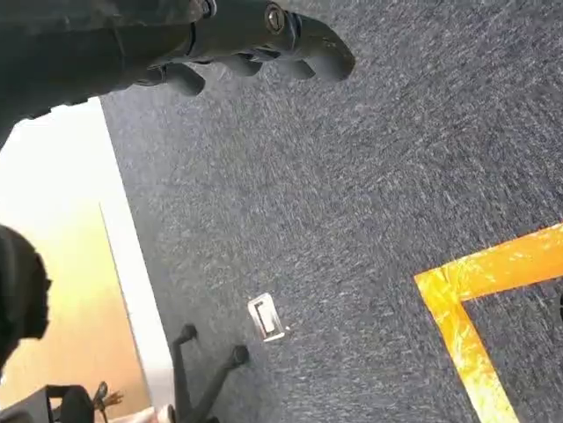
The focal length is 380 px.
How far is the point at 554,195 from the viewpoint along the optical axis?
0.328 meters

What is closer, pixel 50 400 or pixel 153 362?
pixel 50 400

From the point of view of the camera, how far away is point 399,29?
0.396 metres

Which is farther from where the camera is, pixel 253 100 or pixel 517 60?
pixel 253 100

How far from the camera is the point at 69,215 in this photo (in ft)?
2.817

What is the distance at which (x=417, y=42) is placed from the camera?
1.265ft

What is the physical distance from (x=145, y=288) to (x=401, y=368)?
0.623 meters

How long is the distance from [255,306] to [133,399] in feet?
1.576

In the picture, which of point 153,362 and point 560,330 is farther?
point 153,362

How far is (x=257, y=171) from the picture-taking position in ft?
1.863

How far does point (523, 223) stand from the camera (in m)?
0.345

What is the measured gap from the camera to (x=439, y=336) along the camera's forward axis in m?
0.406

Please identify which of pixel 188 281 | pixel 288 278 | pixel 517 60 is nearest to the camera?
pixel 517 60

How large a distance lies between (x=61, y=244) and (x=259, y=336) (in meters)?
0.543

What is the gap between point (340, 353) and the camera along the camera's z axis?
19.62 inches

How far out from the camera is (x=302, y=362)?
0.547 metres

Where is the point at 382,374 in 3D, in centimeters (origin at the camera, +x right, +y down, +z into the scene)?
(12.0, 19.6, 45.8)

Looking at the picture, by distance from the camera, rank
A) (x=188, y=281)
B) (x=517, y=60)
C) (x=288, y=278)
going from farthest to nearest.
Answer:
(x=188, y=281) → (x=288, y=278) → (x=517, y=60)

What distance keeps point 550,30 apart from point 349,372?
1.364 ft

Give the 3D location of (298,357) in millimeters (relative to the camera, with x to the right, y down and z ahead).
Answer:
(24, 213, 552)

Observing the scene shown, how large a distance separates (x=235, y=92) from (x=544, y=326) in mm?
477

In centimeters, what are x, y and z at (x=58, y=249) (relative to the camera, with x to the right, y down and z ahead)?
(-51.4, 8.8, 83.3)

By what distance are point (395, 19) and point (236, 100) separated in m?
0.263
